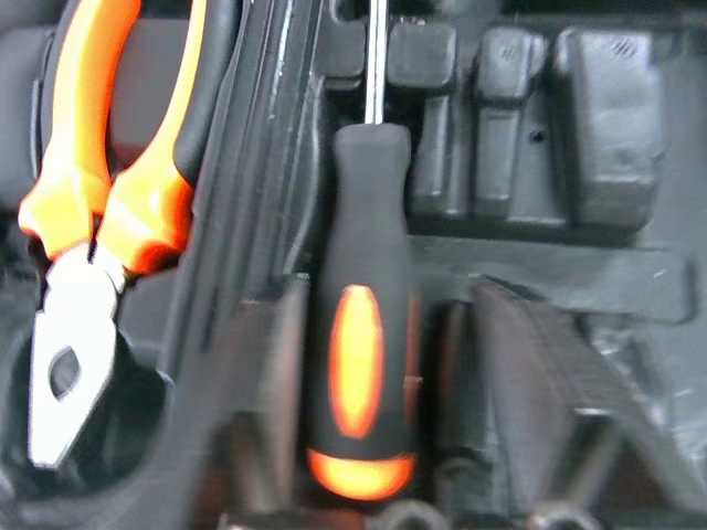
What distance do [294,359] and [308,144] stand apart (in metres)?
0.055

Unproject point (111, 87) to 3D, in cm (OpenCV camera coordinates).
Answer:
(-6.9, -5.1, 12.2)

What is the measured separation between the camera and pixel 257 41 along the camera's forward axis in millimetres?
114

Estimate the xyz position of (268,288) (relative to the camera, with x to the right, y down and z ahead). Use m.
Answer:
(-0.019, 0.005, 0.099)

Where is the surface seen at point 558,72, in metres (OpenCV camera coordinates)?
(0.050, -0.048, 0.106)

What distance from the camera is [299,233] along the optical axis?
0.103 meters

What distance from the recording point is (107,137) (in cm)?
11.8

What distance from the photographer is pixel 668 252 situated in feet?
0.335

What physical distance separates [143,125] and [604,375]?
0.121m

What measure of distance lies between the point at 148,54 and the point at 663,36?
13.9 cm

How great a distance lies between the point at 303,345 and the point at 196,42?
0.288 ft

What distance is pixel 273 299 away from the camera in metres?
0.079

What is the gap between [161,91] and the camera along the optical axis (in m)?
0.120

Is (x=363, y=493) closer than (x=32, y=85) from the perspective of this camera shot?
Yes

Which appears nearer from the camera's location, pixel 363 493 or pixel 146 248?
pixel 363 493

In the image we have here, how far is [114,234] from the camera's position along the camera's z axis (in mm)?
104

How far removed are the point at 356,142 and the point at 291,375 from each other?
1.92 inches

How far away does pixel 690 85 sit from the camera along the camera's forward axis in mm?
106

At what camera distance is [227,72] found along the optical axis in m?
0.113

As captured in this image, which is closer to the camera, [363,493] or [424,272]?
[363,493]

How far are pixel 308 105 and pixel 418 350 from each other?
66mm
